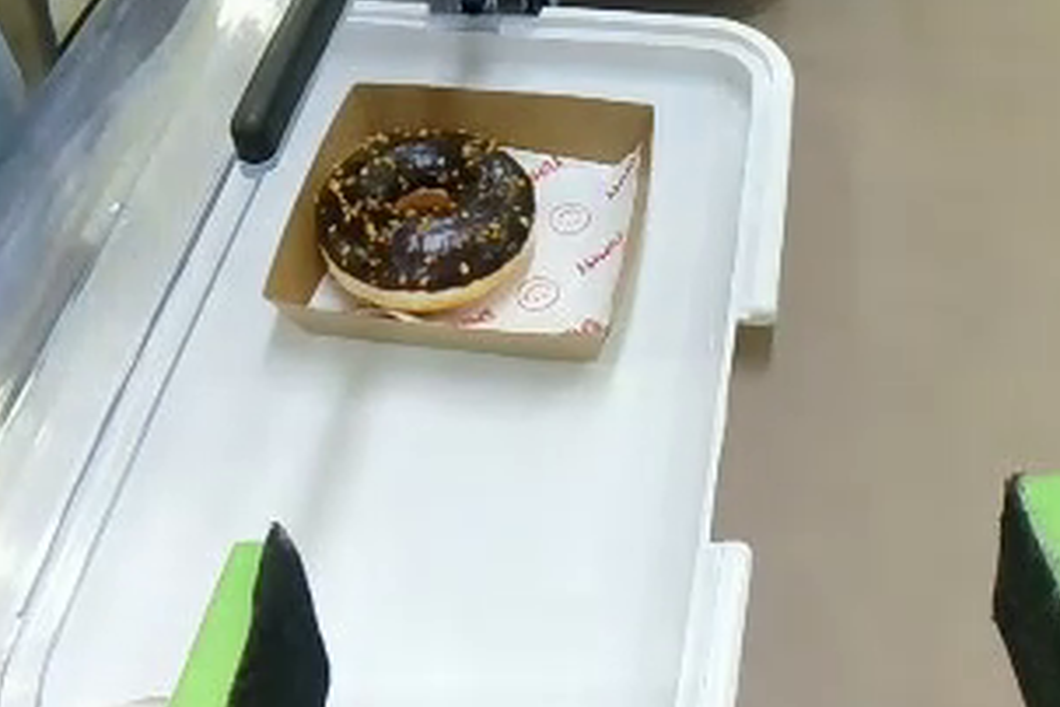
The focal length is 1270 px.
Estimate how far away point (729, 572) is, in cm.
43.5
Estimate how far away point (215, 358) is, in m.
0.507
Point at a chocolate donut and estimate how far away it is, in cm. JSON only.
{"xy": [428, 208], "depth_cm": 54.3}
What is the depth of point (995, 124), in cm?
64.3
